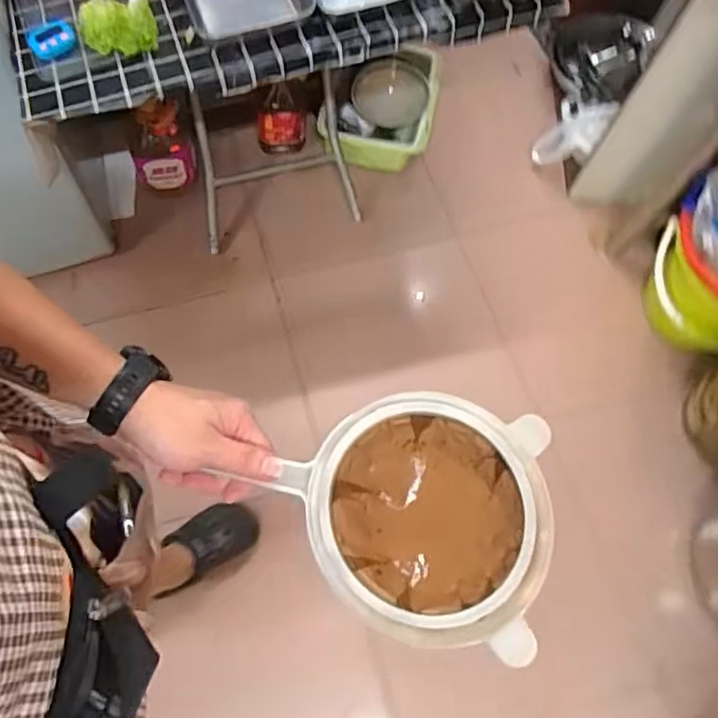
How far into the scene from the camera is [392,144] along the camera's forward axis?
5.245 feet

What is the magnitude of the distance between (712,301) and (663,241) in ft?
0.525

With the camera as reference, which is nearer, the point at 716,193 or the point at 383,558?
the point at 383,558

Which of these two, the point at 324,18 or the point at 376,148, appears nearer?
the point at 324,18

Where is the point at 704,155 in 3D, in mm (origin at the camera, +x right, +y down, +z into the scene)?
(665, -409, 1295)

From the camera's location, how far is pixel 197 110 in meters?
1.470

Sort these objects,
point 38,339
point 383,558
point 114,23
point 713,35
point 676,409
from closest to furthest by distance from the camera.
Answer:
point 38,339, point 383,558, point 114,23, point 713,35, point 676,409

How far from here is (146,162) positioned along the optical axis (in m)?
1.472

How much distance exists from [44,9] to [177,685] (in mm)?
1286

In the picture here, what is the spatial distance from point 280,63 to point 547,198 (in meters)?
1.001

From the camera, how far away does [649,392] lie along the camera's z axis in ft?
5.149

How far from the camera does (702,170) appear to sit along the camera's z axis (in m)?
1.329

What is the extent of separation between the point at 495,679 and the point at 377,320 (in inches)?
29.81

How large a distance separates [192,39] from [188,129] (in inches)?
23.64

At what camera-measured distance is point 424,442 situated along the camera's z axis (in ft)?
1.637

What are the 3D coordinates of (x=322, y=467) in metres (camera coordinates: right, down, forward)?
(-0.029, 0.072, 0.461)

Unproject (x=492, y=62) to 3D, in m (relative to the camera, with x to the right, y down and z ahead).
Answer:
(0.382, -0.860, 1.776)

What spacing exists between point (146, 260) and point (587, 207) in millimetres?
1139

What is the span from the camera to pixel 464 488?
50.8cm

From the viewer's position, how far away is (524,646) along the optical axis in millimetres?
410

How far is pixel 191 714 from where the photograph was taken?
130.2 centimetres

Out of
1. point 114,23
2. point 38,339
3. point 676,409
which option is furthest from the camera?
point 676,409
